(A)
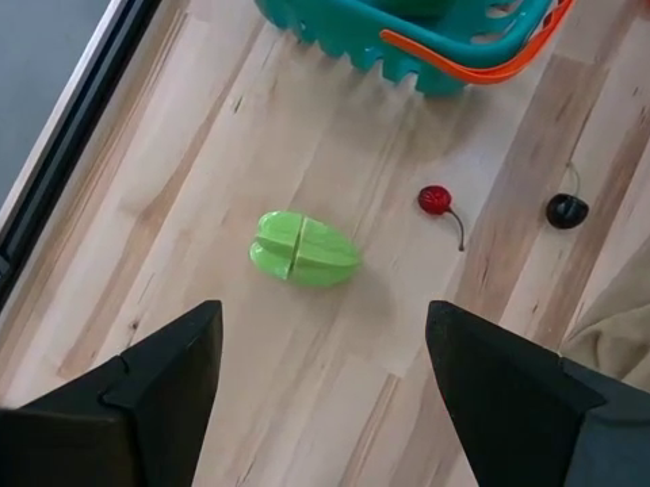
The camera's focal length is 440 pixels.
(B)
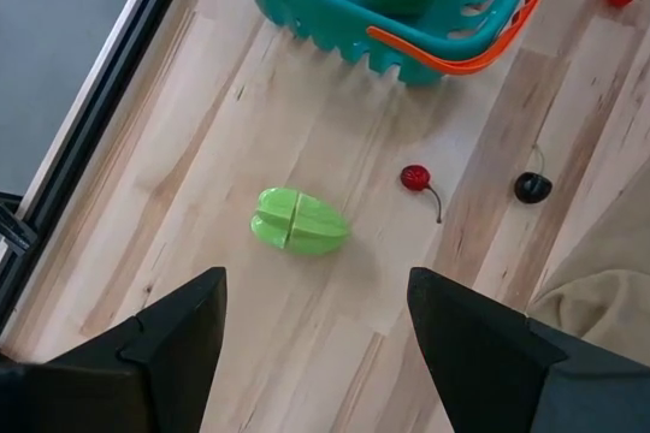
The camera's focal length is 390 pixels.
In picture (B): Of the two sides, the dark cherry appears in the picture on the right.
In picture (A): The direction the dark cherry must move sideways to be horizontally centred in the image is left.
